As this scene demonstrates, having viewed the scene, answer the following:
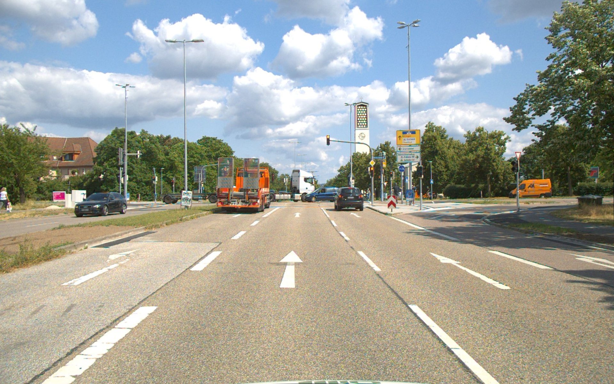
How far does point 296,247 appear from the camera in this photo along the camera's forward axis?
1368cm

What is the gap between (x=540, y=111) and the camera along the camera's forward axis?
941 inches

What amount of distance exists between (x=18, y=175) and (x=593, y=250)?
42.1 meters

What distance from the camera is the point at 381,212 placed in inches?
1273

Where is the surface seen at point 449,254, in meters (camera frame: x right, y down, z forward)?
(3.33, 1.52, 12.49)

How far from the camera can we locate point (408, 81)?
42.4 meters

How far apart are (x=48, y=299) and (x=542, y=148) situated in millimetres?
24445

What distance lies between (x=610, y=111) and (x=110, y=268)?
1954 centimetres

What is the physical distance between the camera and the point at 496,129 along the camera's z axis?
7413cm

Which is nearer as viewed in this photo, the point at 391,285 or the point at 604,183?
the point at 391,285

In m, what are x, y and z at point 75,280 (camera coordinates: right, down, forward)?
(-3.93, 1.44, 8.57)

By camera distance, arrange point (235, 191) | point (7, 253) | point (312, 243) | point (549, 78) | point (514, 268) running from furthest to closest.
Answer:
point (235, 191)
point (549, 78)
point (312, 243)
point (7, 253)
point (514, 268)

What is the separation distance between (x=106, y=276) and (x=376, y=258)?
18.7ft

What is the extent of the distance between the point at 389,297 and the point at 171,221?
15.8 metres

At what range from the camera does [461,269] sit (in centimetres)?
1015

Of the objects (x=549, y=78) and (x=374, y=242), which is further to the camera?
(x=549, y=78)

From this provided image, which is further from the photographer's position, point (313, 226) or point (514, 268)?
point (313, 226)

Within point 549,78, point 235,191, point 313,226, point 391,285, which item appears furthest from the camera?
point 235,191

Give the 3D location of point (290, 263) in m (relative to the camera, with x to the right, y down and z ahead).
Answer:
(-0.45, 1.48, 10.69)

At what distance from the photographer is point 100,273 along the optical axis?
9327 millimetres

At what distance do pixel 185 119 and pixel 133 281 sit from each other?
2449cm

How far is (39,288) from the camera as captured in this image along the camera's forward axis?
7809 millimetres

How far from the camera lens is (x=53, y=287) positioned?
798 cm
